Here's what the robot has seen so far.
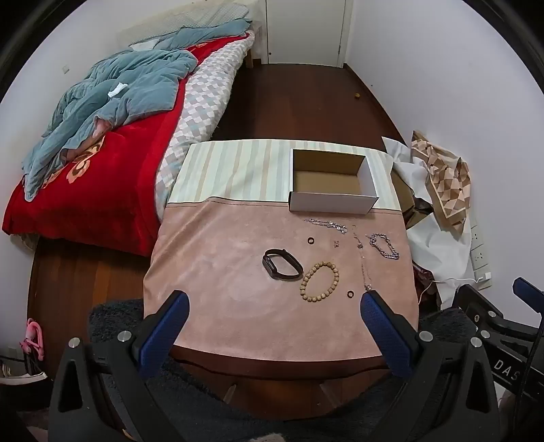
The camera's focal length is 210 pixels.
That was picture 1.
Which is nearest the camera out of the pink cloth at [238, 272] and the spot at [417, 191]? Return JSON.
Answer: {"answer": "pink cloth at [238, 272]"}
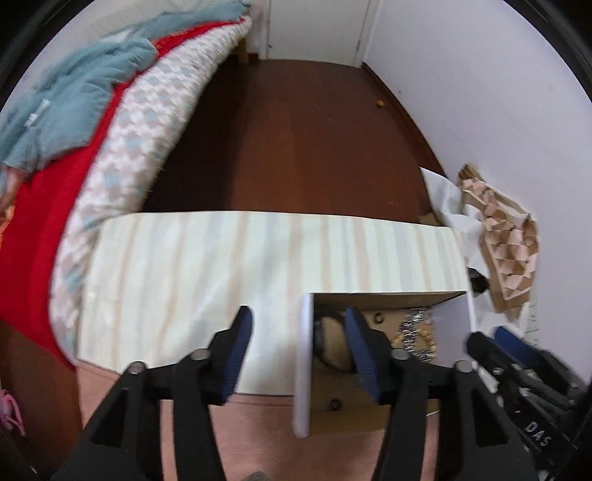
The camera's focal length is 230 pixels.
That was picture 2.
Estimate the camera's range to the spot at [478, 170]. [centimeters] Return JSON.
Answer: {"answer_cm": 68.3}
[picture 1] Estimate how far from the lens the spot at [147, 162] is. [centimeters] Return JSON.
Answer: {"answer_cm": 44.9}
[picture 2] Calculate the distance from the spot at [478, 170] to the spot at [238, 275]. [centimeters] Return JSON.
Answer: {"answer_cm": 100.9}
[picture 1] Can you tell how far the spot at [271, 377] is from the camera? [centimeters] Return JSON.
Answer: {"answer_cm": 30.6}
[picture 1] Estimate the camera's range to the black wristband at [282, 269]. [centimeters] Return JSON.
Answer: {"answer_cm": 39.3}
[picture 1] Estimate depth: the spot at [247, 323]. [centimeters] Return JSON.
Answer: {"answer_cm": 34.9}
